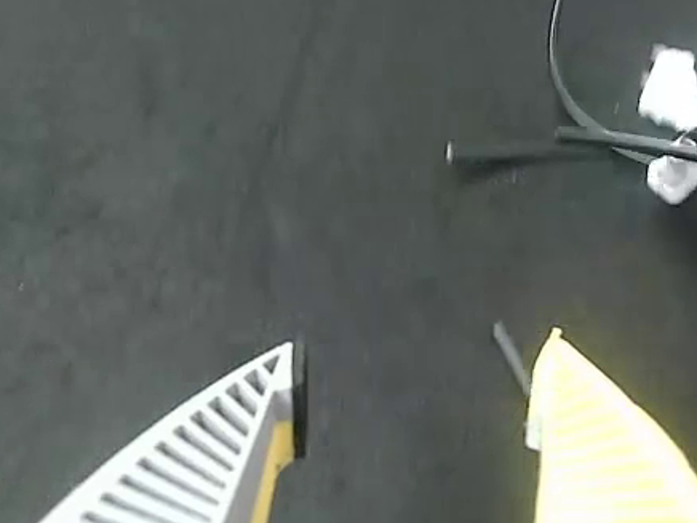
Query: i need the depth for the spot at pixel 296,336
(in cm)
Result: Somewhere near 23.7 cm.
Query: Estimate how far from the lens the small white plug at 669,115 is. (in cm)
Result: Around 28.7 cm.
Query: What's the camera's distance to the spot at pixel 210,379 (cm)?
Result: I'd say 22.8 cm.
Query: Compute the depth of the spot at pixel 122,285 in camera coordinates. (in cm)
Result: Somewhere near 24.4 cm.
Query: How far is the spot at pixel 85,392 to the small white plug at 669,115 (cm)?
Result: About 23.7 cm, straight-line.
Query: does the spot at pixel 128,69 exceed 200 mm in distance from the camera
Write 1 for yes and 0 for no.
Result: 1
